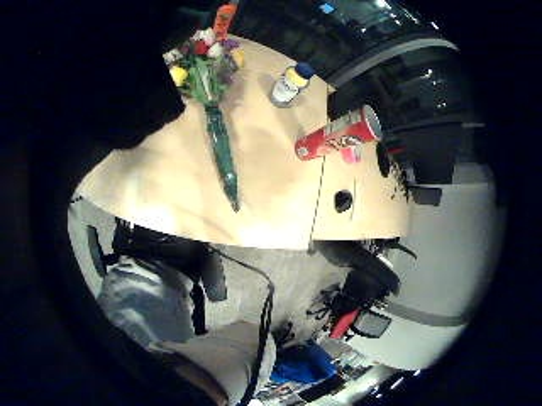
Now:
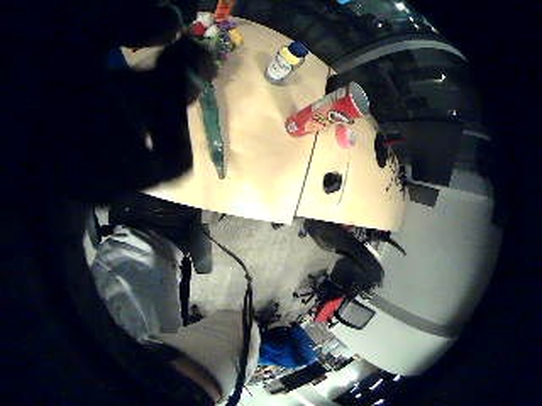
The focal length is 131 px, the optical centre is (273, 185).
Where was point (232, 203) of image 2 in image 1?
[248, 235]
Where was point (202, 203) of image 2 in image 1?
[217, 238]
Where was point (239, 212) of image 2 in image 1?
[255, 243]
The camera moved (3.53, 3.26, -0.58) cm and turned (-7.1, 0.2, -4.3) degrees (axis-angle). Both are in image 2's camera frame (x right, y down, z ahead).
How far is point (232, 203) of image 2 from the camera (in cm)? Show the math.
In image 1: (248, 235)
Lens distortion: small
Without the rotation = (248, 235) rotated by (7.1, -0.2, 4.3) degrees = (246, 215)
Disparity in x = 246 - 232 = 14 px
Pixels from centre = 246 - 273 = -27 px
Depth = (focal length * move right - pixels from centre * move ahead) / disparity = (131 * 3.53 - (-27) * (-0.58)) / 14 = (462.43 - 15.66) / 14 = 446.77 / 14 = 31.9 cm
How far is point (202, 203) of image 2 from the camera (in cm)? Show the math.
In image 1: (217, 238)
Lens distortion: too large to triangulate
Depth by eye ~ 28.9 cm
